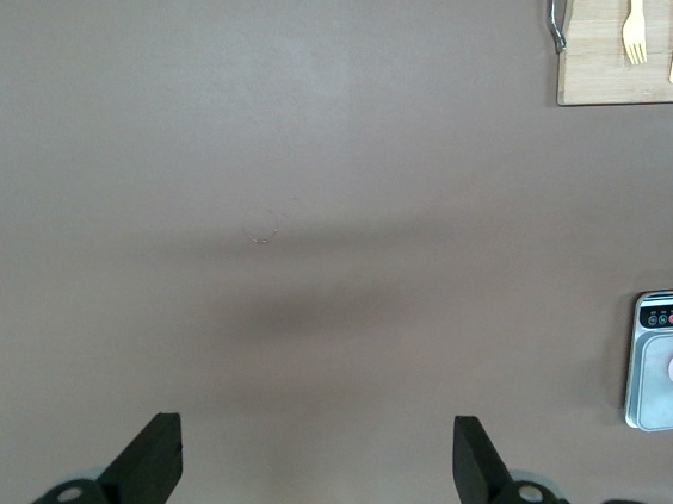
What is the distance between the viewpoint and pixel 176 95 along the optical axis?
1.717ft

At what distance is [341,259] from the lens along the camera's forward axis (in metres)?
0.58

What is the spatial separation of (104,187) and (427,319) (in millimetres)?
427

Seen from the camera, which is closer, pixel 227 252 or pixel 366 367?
pixel 227 252

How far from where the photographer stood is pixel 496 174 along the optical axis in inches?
22.26

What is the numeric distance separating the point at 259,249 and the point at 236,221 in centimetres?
4.4

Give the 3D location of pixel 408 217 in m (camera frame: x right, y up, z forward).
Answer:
(0.089, 0.043, 0.571)

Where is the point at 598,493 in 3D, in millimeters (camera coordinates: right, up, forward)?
(398, -368, 685)

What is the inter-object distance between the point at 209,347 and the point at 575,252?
0.49m

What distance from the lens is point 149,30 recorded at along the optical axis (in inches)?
19.94

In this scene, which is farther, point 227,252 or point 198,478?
point 198,478

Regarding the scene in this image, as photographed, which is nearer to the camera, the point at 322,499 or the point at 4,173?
the point at 4,173

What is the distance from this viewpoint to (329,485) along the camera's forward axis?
65.2 centimetres

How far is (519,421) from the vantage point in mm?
647

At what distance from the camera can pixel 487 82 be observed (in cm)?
54.0

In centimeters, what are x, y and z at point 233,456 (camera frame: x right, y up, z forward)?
(-14.1, -28.0, 63.2)

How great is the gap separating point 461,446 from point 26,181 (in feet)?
1.89

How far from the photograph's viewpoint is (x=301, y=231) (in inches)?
22.33

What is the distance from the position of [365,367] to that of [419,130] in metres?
0.31

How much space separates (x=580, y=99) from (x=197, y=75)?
1.476ft

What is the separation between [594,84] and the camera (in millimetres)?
541
